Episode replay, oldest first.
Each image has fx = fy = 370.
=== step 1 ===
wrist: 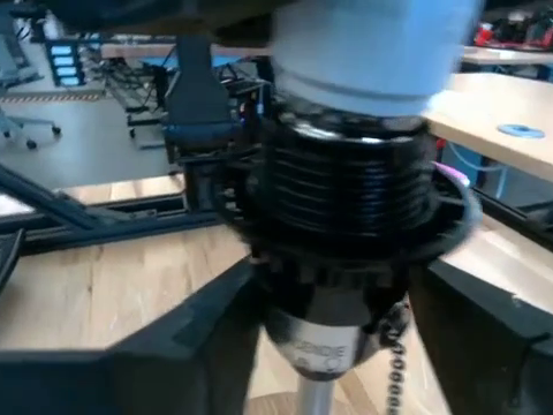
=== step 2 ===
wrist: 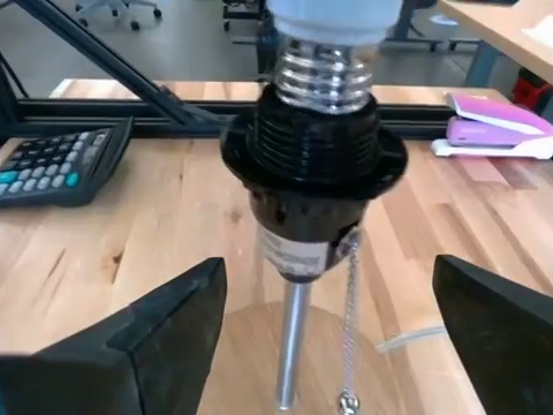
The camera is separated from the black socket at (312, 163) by four inches.
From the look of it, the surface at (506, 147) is eighteen inches from the camera.
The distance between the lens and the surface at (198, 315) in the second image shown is three inches.
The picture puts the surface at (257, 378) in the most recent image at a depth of ten inches.
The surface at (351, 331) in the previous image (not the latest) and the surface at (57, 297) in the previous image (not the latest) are fourteen inches apart.
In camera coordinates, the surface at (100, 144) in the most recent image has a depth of sixteen inches.
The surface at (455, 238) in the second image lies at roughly fourteen inches from the camera.
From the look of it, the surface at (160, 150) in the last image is eighteen inches from the camera.
